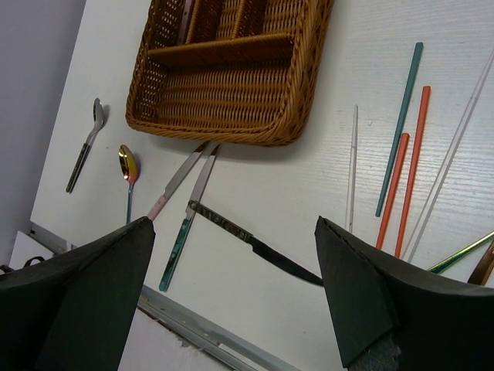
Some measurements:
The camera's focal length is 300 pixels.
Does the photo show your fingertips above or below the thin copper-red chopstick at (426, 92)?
Below.
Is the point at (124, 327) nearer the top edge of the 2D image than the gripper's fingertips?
No.
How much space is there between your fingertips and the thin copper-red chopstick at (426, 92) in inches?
Approx. 10.6 in.
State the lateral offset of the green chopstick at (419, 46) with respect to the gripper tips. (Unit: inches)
Right 7.4 in.
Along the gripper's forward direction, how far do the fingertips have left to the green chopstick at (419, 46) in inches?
Approx. 9.3 in.
